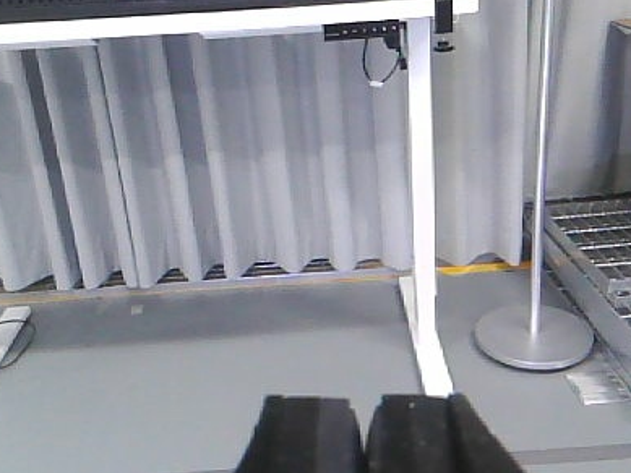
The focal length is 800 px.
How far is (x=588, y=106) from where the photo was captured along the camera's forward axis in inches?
88.57

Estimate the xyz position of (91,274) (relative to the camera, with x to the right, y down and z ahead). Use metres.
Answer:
(-0.609, 0.104, 2.247)

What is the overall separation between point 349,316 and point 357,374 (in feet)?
0.900

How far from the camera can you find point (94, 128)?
6.919 ft

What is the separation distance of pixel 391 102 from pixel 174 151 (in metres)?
0.580

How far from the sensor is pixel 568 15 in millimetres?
2123

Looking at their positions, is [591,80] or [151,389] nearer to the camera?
[151,389]

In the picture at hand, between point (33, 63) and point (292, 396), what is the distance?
1.067 meters

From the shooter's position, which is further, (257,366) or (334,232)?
(334,232)

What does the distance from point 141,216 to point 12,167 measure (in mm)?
353

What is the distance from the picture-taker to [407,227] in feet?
7.252

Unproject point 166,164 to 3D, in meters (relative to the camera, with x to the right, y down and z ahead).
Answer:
(-0.388, -0.190, 2.136)

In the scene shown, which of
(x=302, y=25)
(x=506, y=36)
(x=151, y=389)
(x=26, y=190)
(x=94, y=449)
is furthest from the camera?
(x=26, y=190)

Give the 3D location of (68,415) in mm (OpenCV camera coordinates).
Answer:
(-526, 385, 1768)

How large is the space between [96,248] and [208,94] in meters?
0.539

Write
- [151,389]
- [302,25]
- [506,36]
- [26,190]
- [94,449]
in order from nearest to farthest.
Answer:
[302,25]
[94,449]
[151,389]
[506,36]
[26,190]

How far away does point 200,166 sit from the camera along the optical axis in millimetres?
2172

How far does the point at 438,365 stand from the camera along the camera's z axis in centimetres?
178.6

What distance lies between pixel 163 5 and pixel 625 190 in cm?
158.7

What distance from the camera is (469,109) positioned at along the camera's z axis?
2.101 meters

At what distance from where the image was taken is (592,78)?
2213 millimetres

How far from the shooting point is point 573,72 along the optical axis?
2202mm

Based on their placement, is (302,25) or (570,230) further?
(570,230)
